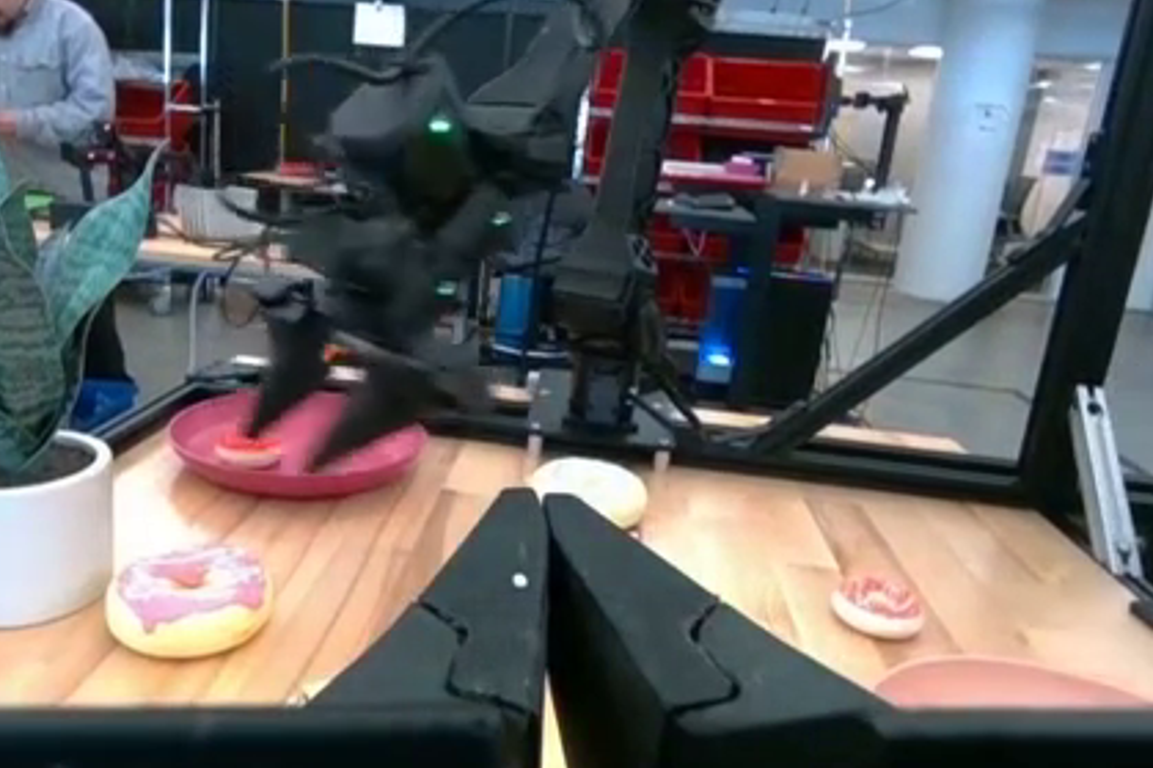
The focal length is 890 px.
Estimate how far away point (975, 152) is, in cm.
446.4
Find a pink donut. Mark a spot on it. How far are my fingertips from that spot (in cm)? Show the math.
Where the fingertips would meet: at (546, 542), depth ≈ 11.0 cm
Pink donut: at (191, 598), depth ≈ 43.8 cm
Forward = object depth - fingertip depth = 43.8 - 11.0 = 32.8 cm
Right of the fingertips ≈ -14.4 cm
Down from the fingertips ≈ 8.5 cm
Total distance = √(forward² + right² + down²) = √(32.8² + (-14.4)² + 8.5²) = 36.8 cm
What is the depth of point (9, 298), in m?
0.403
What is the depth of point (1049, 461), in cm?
70.0
